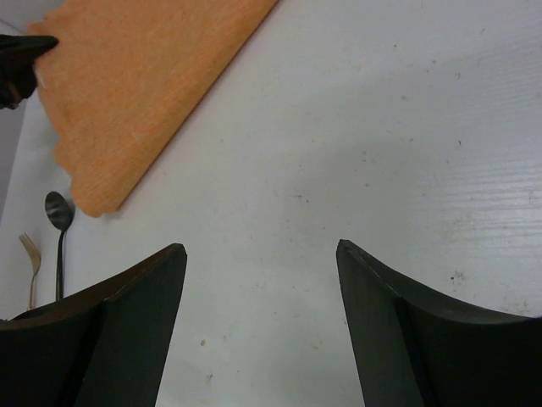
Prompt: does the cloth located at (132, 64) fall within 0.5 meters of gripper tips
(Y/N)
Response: Y.

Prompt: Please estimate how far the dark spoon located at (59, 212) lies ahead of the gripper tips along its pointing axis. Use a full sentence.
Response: The approach depth from the fingertips to the dark spoon located at (59, 212) is about 0.194 meters.

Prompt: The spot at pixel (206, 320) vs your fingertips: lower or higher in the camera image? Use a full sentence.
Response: In the camera image, the spot at pixel (206, 320) appears lower than the fingertips.

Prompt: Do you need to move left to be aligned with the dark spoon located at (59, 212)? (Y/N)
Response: Y.

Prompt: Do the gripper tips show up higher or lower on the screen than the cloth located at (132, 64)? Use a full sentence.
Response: The gripper tips are lower in the frame.

